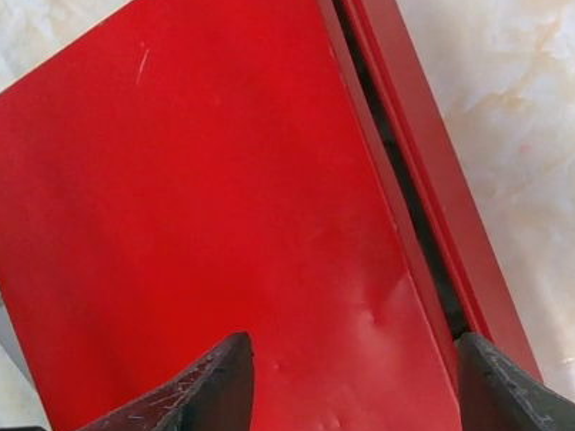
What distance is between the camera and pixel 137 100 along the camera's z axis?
0.244 metres

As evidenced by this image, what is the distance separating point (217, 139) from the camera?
22.9 centimetres

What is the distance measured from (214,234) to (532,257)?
133 mm

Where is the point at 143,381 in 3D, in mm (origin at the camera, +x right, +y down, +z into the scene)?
(-59, 69, 259)

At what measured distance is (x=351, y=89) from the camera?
0.669ft

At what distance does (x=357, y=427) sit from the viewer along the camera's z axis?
0.214m

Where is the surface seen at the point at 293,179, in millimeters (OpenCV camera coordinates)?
(3, -12, 216)

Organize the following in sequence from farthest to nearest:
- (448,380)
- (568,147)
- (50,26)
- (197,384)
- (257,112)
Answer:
(50,26) > (568,147) > (257,112) > (448,380) > (197,384)

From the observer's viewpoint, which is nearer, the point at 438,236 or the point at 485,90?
the point at 438,236

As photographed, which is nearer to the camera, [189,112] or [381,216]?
[381,216]

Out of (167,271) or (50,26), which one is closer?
(167,271)

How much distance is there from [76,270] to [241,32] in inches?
4.81

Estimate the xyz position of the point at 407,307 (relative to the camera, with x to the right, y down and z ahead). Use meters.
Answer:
(0.040, 0.030, 0.199)

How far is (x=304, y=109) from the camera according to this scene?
0.211 m

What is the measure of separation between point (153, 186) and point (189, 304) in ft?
0.155

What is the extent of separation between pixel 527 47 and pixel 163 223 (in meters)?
0.163

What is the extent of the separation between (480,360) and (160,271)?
0.517 feet

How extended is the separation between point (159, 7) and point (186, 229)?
80 millimetres

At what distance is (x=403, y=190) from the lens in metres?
0.206

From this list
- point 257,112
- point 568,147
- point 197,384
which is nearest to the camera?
point 197,384

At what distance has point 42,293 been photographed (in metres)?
0.279

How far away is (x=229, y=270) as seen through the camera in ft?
0.764

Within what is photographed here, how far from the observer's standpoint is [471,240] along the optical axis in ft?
0.760
